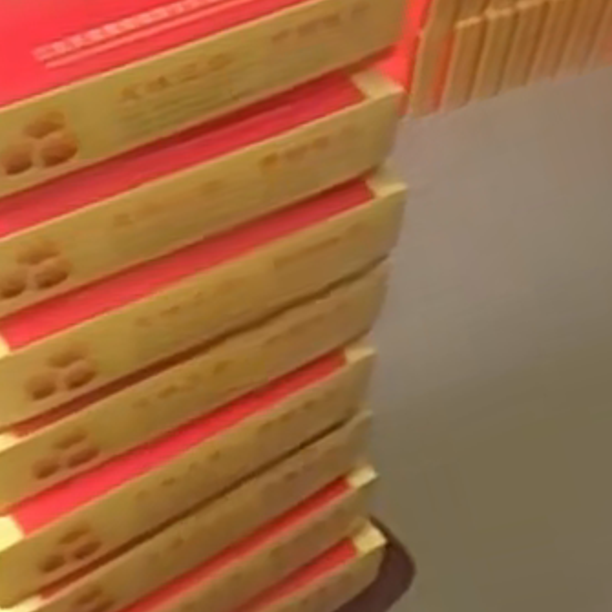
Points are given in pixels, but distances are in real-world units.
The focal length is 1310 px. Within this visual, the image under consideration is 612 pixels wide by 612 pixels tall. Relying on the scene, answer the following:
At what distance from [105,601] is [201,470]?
0.11 meters

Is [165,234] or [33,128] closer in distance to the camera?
[33,128]

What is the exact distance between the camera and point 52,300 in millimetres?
740

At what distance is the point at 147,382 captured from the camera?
2.700 feet

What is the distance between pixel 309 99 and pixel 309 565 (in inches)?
17.05

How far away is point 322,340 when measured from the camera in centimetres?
91.5

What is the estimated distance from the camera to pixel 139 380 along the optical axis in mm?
816

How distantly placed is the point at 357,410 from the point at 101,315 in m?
0.29

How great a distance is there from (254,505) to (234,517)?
0.060 feet

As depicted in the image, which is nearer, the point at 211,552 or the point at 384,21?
the point at 384,21

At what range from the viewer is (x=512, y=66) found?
2.46 m

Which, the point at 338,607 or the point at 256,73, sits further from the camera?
the point at 338,607

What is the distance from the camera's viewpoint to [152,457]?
0.86 metres

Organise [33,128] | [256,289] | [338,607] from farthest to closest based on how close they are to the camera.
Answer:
[338,607], [256,289], [33,128]

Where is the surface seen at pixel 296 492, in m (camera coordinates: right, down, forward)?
(-0.008, 0.138, 0.999)

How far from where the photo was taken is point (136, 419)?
0.83m

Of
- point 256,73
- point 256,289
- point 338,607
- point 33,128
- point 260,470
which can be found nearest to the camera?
point 33,128

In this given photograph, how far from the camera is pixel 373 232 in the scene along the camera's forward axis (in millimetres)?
886

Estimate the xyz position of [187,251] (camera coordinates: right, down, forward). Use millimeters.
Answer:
(-71, -32, 780)

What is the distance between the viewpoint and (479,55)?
2345 millimetres

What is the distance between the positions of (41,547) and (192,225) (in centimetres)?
23.3

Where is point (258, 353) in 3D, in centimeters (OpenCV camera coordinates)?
(-3.1, 3.1, 86.6)

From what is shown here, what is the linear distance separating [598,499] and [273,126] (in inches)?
50.03
